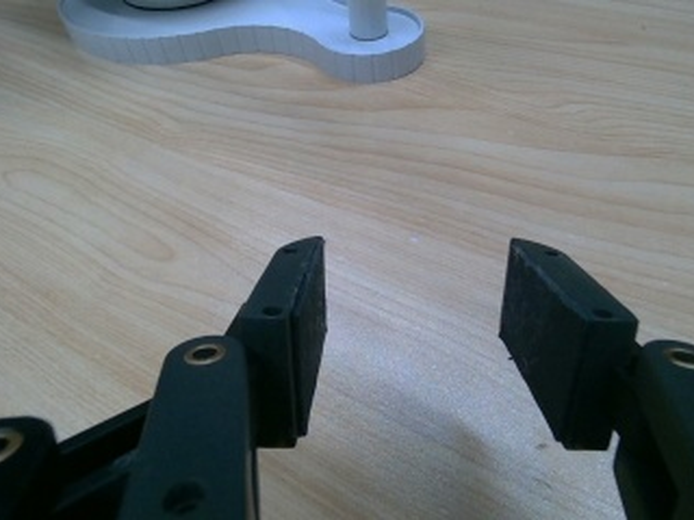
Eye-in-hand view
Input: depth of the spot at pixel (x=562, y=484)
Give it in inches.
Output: Around 4.4 inches.
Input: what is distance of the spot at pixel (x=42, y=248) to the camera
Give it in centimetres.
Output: Around 18.1 centimetres.
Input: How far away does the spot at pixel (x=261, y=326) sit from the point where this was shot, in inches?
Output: Around 2.9 inches.
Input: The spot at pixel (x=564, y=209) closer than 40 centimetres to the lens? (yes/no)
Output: Yes.
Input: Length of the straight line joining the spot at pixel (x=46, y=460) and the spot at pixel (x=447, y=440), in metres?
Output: Around 0.092 metres.
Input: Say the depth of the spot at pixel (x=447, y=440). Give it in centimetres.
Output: Around 12.1 centimetres.
